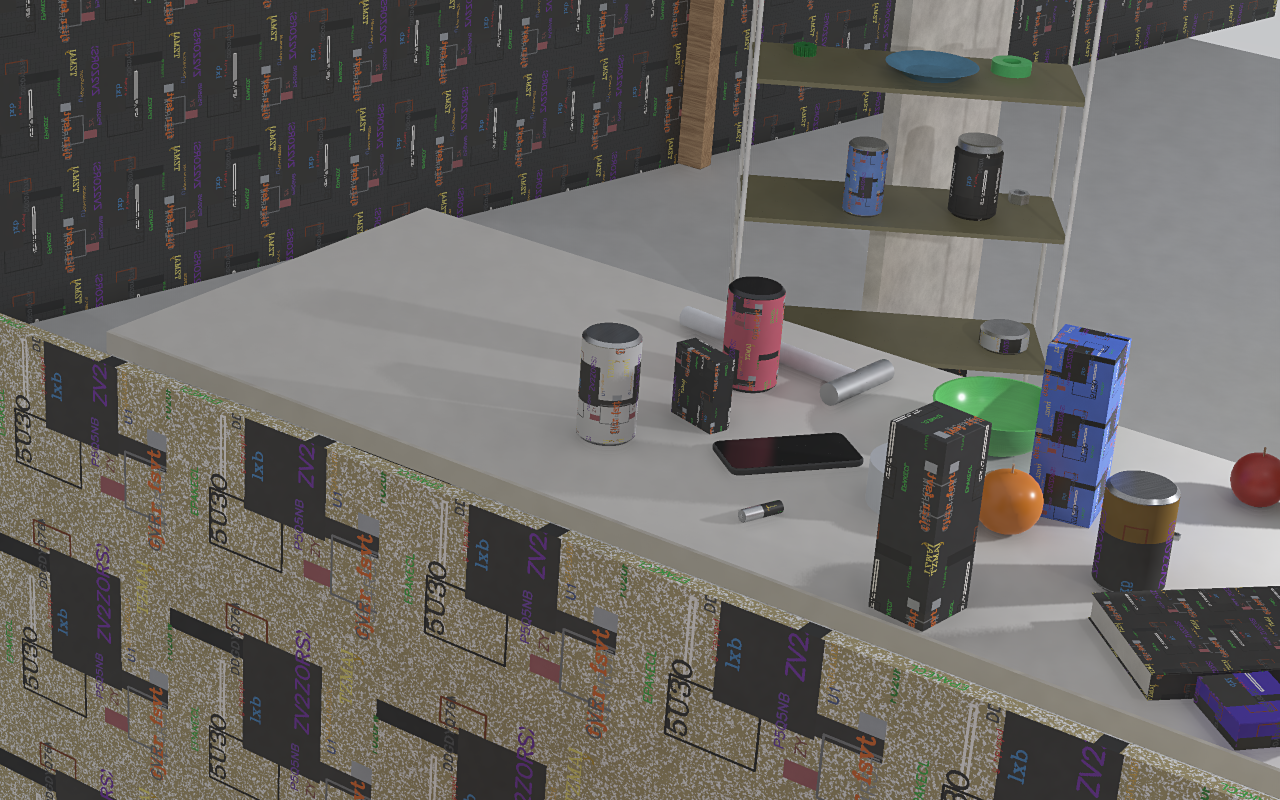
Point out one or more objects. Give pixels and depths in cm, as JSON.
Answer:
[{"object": "box", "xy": [1242, 708], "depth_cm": 232.3}]

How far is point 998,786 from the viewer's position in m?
2.167

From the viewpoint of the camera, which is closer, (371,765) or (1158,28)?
(371,765)

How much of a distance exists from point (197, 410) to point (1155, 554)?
0.969 m

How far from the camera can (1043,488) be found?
106.53 inches

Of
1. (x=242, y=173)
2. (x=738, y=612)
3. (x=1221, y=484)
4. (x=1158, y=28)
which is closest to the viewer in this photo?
(x=738, y=612)

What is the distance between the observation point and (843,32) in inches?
244.28

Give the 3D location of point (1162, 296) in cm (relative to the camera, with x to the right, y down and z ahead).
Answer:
(109.5, -21.7, 538.3)

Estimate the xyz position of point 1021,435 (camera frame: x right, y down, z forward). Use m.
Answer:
(0.415, 0.039, 2.797)

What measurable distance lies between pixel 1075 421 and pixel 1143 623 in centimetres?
28.3

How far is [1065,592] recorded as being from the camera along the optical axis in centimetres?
256.6

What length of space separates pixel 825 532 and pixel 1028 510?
21.0 cm

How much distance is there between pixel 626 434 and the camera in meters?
2.805

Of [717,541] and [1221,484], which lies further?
[1221,484]

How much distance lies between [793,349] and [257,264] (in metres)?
2.359

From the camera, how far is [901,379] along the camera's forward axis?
119.33 inches

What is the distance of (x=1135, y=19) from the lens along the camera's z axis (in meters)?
7.054

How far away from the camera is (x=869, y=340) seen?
440.6 cm
